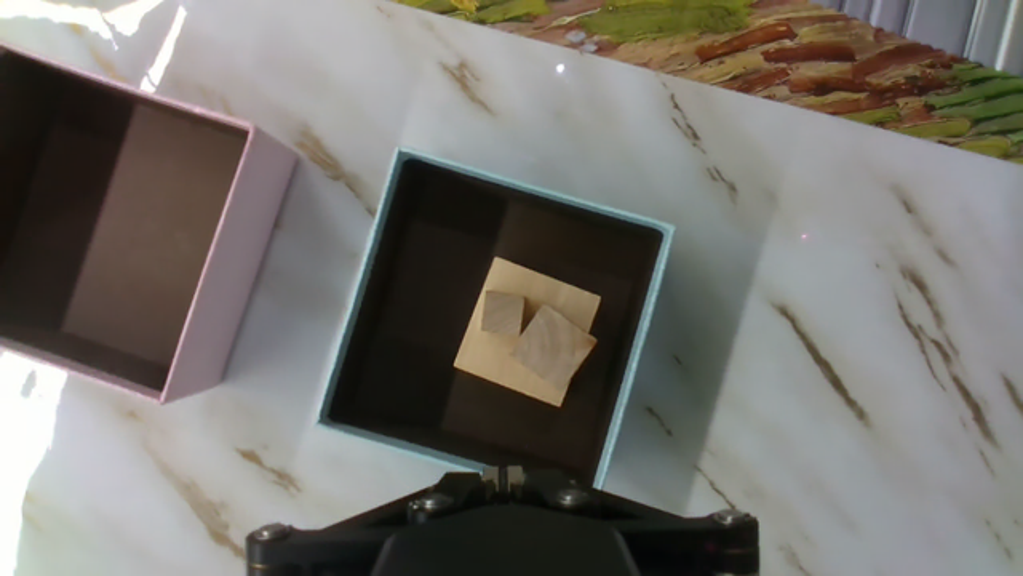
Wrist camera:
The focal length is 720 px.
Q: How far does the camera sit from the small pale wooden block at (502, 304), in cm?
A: 35.0 cm
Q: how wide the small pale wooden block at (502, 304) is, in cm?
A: 2.0 cm
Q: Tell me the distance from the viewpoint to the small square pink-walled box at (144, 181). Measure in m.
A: 0.422 m
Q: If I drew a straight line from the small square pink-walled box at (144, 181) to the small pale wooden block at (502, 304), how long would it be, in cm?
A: 23.2 cm
